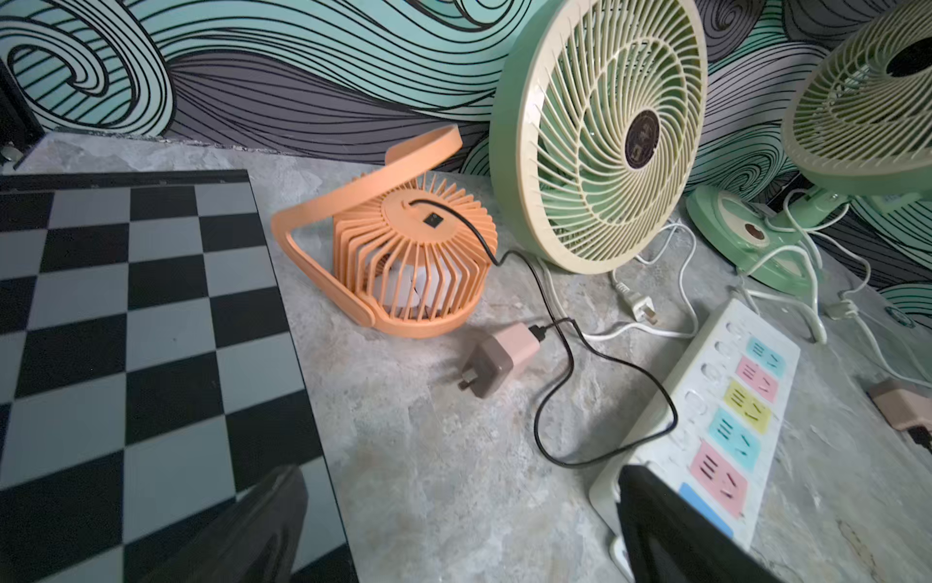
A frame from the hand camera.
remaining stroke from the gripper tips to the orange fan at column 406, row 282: 14.1cm.
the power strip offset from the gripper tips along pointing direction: 15.0cm.
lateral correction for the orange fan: Left: 3.7cm.
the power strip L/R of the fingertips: Right.
